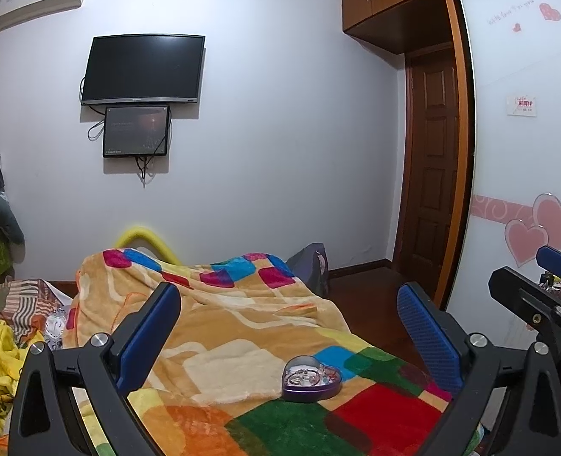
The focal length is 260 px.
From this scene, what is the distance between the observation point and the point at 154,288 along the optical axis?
703 mm

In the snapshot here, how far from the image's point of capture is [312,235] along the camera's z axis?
6.327ft

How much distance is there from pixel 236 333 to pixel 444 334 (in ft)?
1.66

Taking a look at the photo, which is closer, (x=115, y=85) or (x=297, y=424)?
(x=297, y=424)

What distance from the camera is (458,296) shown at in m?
1.08

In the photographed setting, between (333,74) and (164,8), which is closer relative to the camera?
(164,8)

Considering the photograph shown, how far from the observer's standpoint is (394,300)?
5.803 ft

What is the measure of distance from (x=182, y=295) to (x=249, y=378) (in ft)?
1.35

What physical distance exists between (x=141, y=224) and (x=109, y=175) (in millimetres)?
361

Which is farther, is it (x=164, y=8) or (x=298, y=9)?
(x=298, y=9)

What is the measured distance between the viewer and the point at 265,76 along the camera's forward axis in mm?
1491

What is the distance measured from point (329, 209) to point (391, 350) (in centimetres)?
111.0

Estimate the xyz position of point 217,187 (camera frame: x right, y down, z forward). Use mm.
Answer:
(-388, -246, 1561)

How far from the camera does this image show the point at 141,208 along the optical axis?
140.0 cm

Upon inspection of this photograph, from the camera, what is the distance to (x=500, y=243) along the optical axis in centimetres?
85.5

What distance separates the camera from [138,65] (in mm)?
1104

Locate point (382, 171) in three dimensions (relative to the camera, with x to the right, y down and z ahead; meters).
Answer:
(0.879, -0.475, 2.082)

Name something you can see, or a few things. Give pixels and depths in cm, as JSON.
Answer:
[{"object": "dark television", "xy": [143, 68], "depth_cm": 112.5}, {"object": "purple heart-shaped tin", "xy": [311, 378], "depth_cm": 38.3}, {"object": "smaller screen", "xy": [136, 131], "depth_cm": 121.5}]
